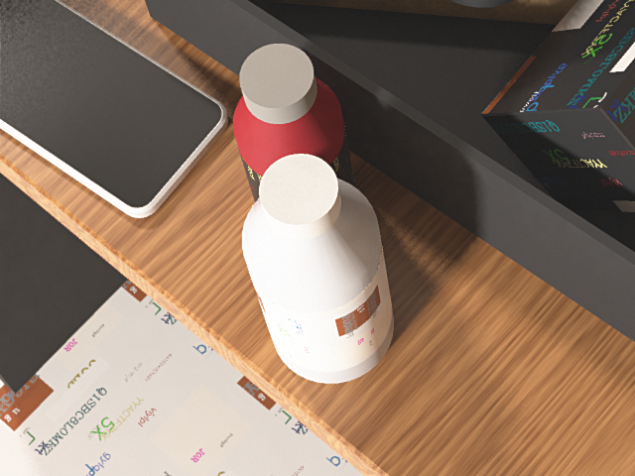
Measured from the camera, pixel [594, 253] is 70 centimeters away.
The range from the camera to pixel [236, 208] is 80 centimeters.
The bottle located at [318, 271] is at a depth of 66 centimeters.
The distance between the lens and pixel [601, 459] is 73 centimeters.
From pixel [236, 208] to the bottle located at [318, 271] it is 14 centimeters.
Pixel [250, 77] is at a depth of 68 centimeters.
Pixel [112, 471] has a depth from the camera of 168 centimeters.
